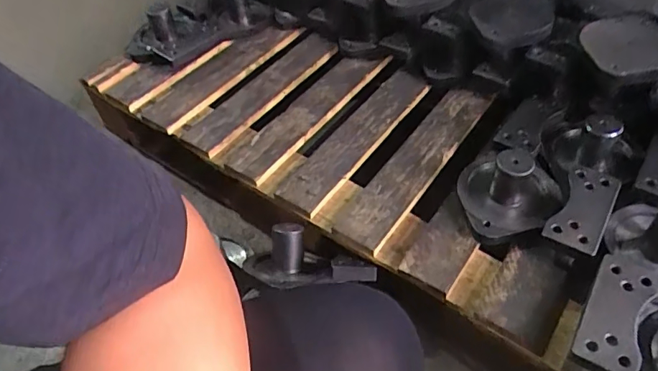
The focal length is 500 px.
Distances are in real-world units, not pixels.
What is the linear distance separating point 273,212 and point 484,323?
43.5 centimetres

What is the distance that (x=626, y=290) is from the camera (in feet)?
1.866

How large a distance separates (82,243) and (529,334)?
0.569 m

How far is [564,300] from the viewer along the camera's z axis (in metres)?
0.635

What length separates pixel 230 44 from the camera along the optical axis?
109.5 centimetres

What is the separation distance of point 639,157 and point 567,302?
246 millimetres

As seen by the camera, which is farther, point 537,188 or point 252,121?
point 252,121

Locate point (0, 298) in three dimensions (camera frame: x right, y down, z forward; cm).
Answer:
(-11.2, 3.8, 17.1)

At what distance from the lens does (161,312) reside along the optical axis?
21.7cm

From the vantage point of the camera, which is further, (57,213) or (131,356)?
(131,356)

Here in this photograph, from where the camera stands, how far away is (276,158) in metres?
0.829

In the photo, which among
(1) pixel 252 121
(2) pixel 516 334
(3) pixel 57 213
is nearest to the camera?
(3) pixel 57 213

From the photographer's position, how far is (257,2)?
127.8 centimetres

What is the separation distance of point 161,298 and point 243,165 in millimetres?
627

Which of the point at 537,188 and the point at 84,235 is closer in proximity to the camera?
the point at 84,235

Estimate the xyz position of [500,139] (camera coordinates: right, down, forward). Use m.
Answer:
(0.260, -0.070, 0.756)

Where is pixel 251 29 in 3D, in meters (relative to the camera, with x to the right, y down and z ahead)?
(-0.180, -0.365, 1.165)

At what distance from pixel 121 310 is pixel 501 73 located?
2.601 ft

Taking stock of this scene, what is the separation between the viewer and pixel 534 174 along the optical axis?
70.4 cm

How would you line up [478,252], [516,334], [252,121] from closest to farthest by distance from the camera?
[516,334]
[478,252]
[252,121]

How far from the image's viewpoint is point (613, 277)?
0.581 meters

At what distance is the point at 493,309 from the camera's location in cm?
61.7

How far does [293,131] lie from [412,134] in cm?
19.9
